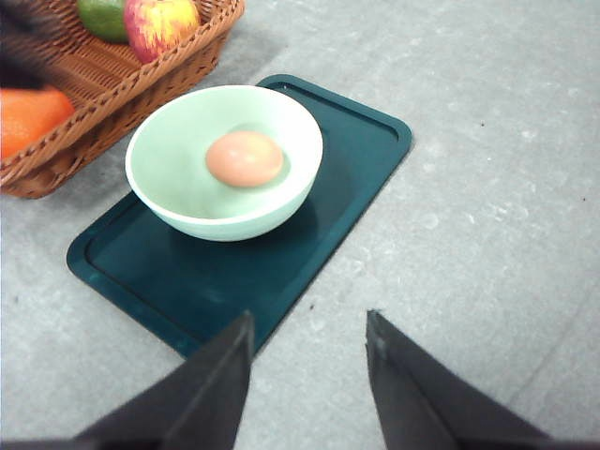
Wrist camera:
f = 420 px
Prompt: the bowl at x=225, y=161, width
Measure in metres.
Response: Somewhere near 0.13 m.

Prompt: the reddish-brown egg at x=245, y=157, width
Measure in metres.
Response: Somewhere near 0.06 m.

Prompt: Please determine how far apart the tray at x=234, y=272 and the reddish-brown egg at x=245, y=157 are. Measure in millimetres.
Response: About 85 mm apart.

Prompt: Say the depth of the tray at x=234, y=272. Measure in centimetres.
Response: Depth: 31 cm.

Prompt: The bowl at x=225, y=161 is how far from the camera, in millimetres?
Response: Estimated at 320 mm.

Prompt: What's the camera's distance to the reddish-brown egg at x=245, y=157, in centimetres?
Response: Its depth is about 32 cm.

